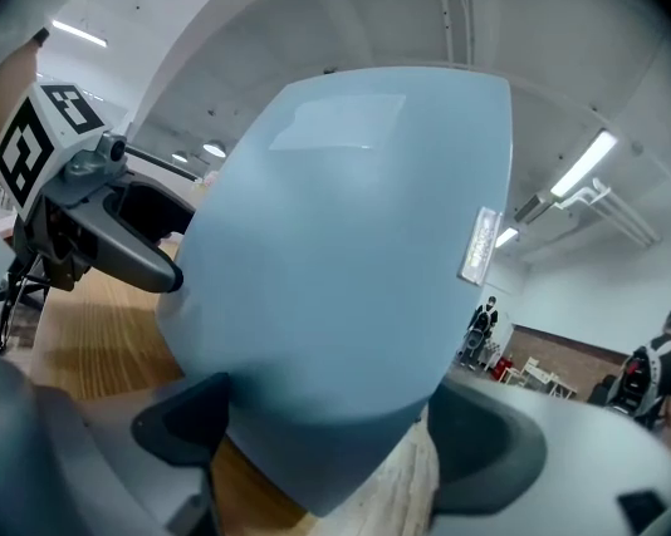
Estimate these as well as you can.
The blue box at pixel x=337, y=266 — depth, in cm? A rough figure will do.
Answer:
roughly 7 cm
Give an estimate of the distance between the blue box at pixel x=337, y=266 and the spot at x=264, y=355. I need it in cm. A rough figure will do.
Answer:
roughly 5 cm
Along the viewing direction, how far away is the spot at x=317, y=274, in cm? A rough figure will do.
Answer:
roughly 8 cm
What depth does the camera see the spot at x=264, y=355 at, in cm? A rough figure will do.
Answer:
roughly 8 cm
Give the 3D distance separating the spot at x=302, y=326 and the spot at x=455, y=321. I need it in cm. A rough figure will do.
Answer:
roughly 6 cm
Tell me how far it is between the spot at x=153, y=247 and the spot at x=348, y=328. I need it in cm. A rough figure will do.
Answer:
roughly 13 cm
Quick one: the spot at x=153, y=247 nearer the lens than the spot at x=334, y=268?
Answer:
no
